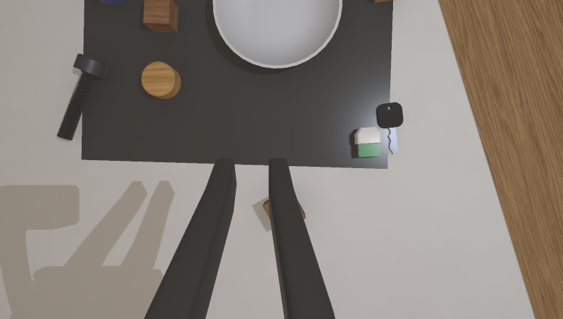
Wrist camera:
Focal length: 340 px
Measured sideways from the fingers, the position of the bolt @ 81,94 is 0.198 m to the left.
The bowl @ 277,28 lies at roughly 0.376 m from the camera.
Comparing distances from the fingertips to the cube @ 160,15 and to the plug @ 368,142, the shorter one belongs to the plug.
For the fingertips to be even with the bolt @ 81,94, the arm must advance 0.221 m.
